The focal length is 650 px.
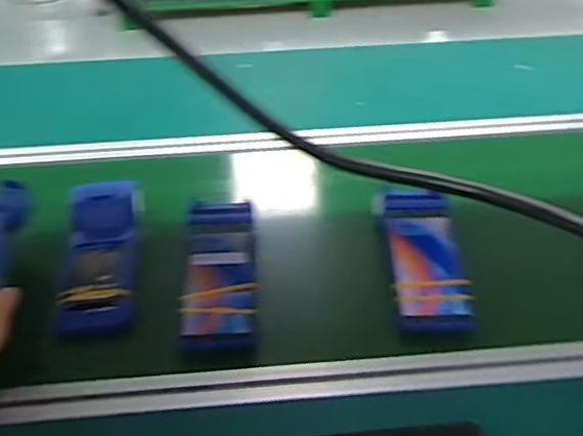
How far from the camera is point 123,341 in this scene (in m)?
0.680

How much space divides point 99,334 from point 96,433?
0.347 feet

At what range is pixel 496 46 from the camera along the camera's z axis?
133.0 centimetres

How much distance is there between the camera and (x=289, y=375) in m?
0.653

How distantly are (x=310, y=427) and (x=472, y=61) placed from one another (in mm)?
968

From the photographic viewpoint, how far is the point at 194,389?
25.24 inches

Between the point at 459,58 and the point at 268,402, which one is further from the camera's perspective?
the point at 459,58

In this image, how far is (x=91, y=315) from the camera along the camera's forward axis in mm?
683

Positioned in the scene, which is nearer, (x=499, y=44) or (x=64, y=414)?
(x=64, y=414)

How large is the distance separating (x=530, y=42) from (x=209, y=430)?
1049 millimetres

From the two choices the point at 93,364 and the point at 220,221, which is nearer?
the point at 93,364

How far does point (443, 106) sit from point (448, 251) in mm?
723

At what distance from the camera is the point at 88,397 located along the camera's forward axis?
0.635m

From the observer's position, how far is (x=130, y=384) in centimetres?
64.8

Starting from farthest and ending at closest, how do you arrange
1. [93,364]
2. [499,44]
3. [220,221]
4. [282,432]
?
[499,44] → [220,221] → [93,364] → [282,432]

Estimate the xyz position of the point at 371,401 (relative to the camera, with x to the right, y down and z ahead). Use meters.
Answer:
(0.076, 0.176, 0.622)

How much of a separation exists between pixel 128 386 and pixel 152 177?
1.469 ft

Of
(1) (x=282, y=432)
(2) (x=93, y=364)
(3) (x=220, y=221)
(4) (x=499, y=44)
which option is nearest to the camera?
(1) (x=282, y=432)

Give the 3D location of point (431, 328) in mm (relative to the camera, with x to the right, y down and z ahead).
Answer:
(145, 115, 676)

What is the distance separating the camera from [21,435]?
606mm

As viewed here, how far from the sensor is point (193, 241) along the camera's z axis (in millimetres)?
729

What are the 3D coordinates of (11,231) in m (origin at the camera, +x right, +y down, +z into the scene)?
(-0.321, 0.015, 0.747)
